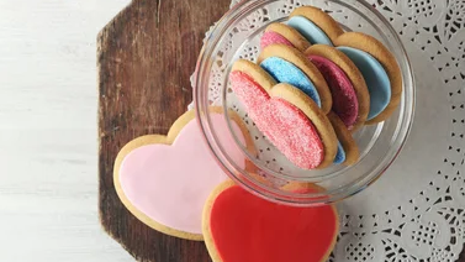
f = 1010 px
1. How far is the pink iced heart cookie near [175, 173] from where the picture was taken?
I'd estimate 0.560 metres.
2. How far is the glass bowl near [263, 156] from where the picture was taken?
I'd estimate 0.546 metres.
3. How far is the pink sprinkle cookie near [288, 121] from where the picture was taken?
I'd estimate 0.494 metres.
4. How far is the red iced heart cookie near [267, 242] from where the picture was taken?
I'd estimate 0.558 metres.
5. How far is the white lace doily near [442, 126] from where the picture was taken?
I'd estimate 0.566 metres.
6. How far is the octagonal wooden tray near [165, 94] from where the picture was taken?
I'd estimate 0.572 metres.
